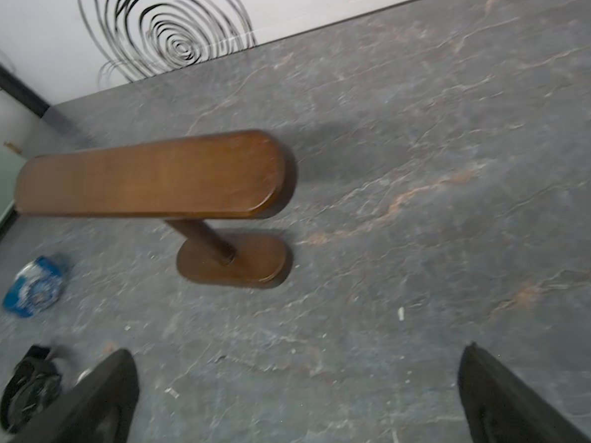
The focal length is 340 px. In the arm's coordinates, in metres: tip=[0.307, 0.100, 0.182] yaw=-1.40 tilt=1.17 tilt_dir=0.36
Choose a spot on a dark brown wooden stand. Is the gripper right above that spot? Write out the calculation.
Dark brown wooden stand: pixel (225, 176)
Spot straight below the gripper: (410, 418)
Offset right in the image ≈ -0.056 m
Offset up in the image ≈ 0.094 m
Image right, in the arm's axes = (cos(yaw), sin(yaw)) = (cos(-1.40), sin(-1.40)) = (0.170, -0.985)
Image up, in the arm's axes = (-sin(yaw), cos(yaw)) = (0.985, 0.170)
Move = offset right * image right + offset up * image up = -0.056 * (0.170, -0.985) + 0.094 * (0.985, 0.170) = (0.083, 0.071) m
Target = tip + move = (0.307, 0.100) + (0.083, 0.071) = (0.390, 0.171) m
Distance to move = sqrt(0.083^2 + 0.071^2) = 0.109 m
Lined up (within 0.02 m)? 0.109 >= 0.02, so no
